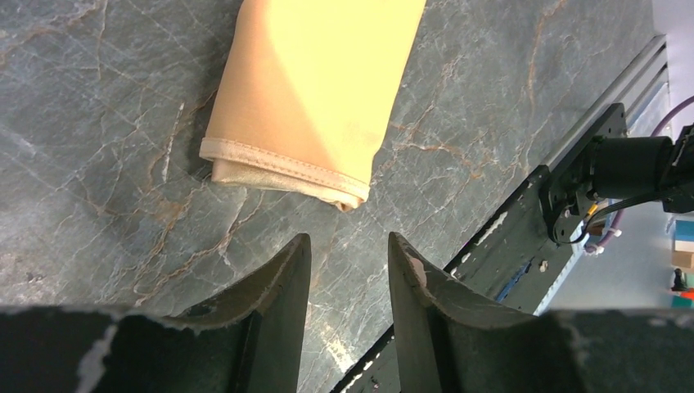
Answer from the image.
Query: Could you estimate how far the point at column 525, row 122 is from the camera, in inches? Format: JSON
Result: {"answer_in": 12.0}
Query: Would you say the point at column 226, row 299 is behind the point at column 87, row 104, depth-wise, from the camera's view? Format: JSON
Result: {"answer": false}
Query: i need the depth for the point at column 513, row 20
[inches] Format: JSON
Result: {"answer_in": 11.1}
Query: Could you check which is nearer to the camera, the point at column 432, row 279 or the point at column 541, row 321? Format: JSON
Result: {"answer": "point at column 541, row 321"}
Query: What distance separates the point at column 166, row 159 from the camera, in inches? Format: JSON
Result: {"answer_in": 5.6}
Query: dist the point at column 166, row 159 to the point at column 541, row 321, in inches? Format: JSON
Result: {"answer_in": 5.8}
